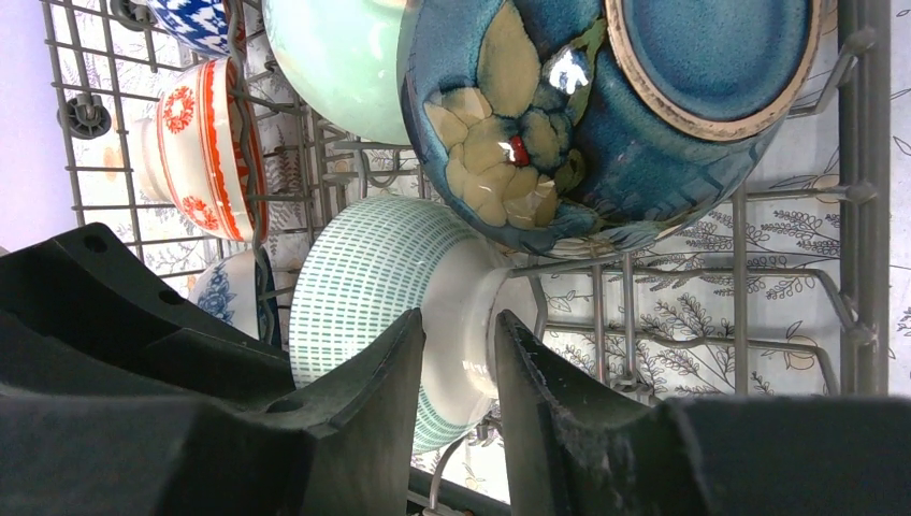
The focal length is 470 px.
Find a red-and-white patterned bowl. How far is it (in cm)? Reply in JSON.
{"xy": [198, 172], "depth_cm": 24.3}
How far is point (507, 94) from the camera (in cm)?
10.9
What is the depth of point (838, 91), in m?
0.162
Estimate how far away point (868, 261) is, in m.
0.162
